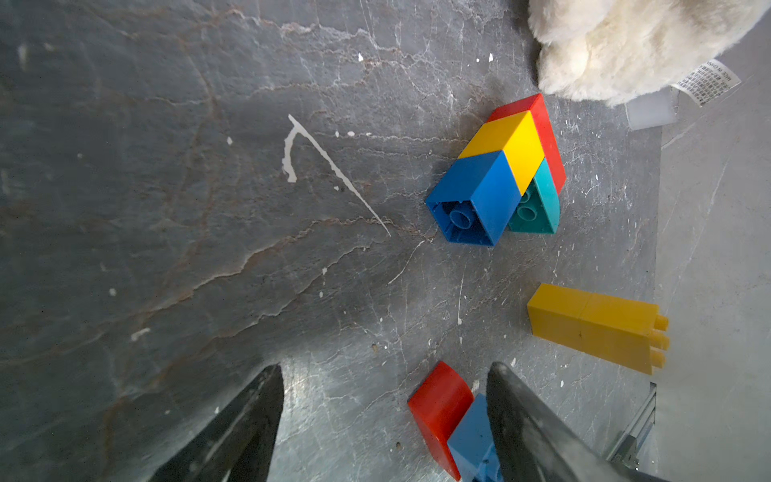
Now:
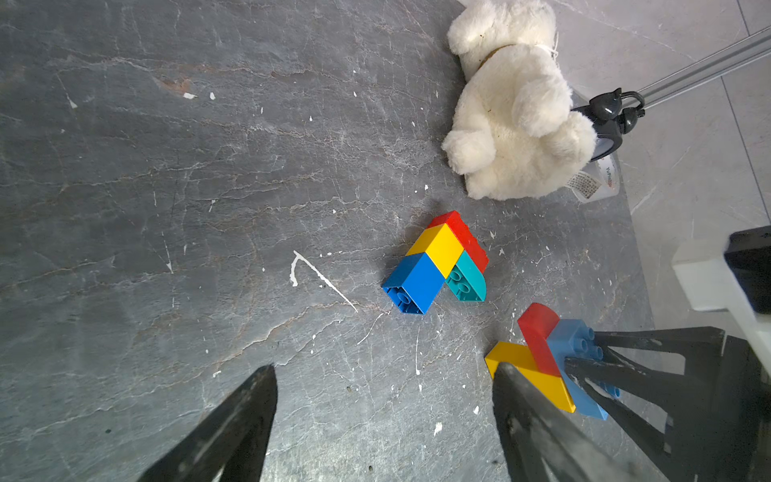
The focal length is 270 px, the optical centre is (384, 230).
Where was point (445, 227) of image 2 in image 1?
[528, 116]
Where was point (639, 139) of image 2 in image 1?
hidden
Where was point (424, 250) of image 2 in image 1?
[501, 147]
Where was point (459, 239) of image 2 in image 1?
[541, 140]
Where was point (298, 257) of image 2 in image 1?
[297, 129]
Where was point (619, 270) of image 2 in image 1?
[643, 213]
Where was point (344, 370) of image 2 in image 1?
[369, 321]
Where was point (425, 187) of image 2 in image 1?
[490, 57]
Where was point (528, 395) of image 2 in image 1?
on the gripper
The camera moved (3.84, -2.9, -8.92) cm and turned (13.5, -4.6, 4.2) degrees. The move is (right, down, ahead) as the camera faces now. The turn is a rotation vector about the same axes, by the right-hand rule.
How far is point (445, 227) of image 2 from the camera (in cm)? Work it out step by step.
Match in image 1: (528, 116)
Lens distortion: small, but non-square pixels can throw off triangulation
Depth ≈ 25.4 cm
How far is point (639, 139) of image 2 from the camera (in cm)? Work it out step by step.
Match in image 1: hidden, so can't triangulate
Depth ≈ 65.6 cm
